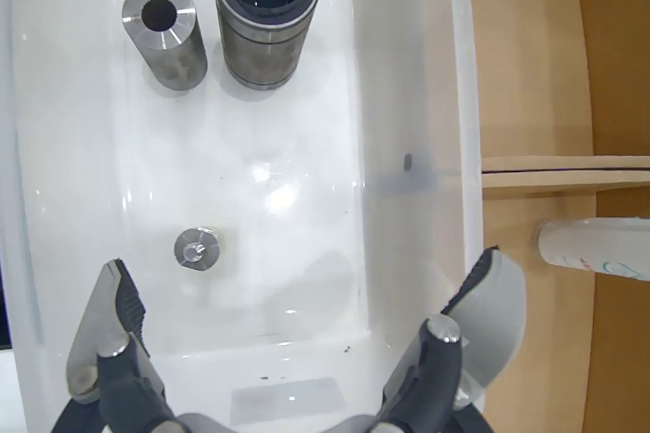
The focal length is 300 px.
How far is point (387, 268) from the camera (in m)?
0.204
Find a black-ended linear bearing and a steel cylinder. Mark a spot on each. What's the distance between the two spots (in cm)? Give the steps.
Black-ended linear bearing: at (264, 11), depth ≈ 13.7 cm
Steel cylinder: at (165, 44), depth ≈ 15.1 cm
Offset across the image ≈ 5.3 cm
Depth offset = 15.1 − 13.7 = 1.4 cm
Distance = √(offset across the image² + depth offset²) = √(5.3² + 1.4²) = 5.5 cm
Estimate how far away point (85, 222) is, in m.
0.197
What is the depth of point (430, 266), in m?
0.157
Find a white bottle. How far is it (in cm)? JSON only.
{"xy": [607, 250], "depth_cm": 18.3}
